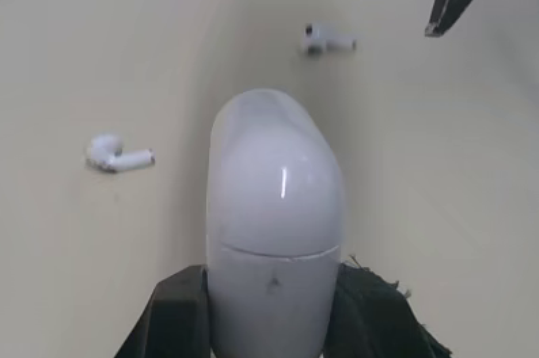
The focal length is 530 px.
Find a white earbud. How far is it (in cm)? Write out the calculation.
Location: (322, 38)
Opposite edges: (303, 39), (355, 39)
Apparent size = 355 - 303 = 52 px
Actual size: about 2.8 cm
Distance = focal length * actual size / apparent size = 530 * 2.8 / 52 = 28.5 cm
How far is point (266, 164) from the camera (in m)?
0.07
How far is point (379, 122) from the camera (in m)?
0.24
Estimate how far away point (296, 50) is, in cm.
28.4
